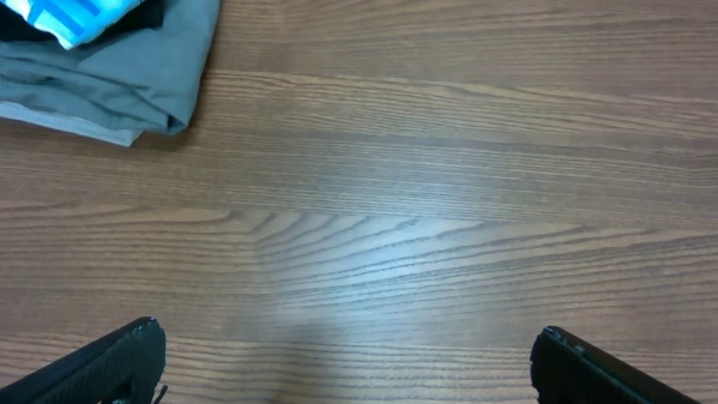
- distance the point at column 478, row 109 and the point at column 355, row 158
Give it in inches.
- 6.0 in
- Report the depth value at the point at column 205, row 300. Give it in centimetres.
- 35.4 cm
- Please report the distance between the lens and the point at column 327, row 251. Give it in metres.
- 0.377 m
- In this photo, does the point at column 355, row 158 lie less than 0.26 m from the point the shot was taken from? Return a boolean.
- false
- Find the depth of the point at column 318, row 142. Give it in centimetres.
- 41.0 cm
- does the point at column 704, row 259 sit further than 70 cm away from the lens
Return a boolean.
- false
